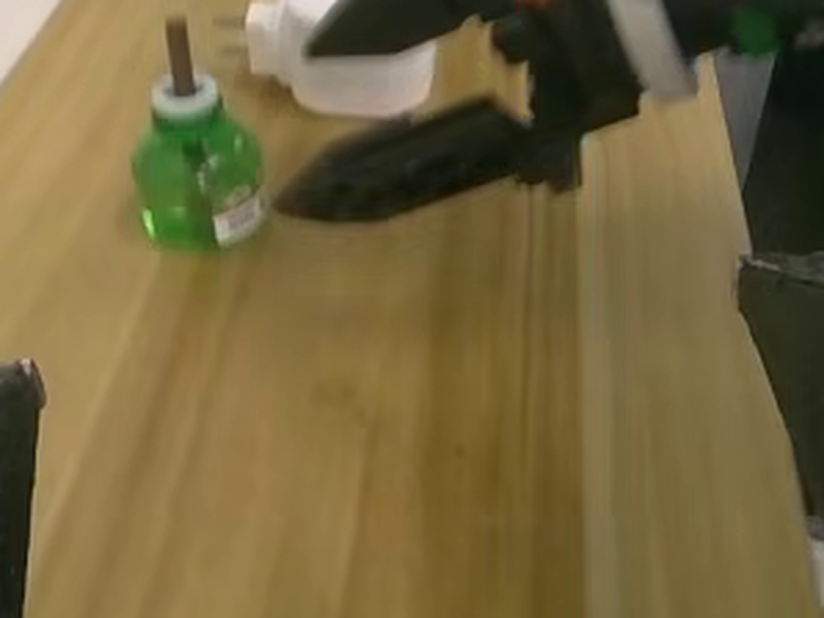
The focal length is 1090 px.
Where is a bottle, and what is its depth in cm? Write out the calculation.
Position in the image: (199, 158)
Endpoints: (145, 137), (247, 131)
Span in the image = √((247 - 145)² + (137 - 131)²) = 102 px
Actual span ≈ 3.4 cm
Distance = focal length × actual span / span in the image = 1090 × 3.4 / 102 = 36.3 cm
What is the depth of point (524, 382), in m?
0.323
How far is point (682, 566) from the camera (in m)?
0.275
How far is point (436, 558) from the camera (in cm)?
27.7
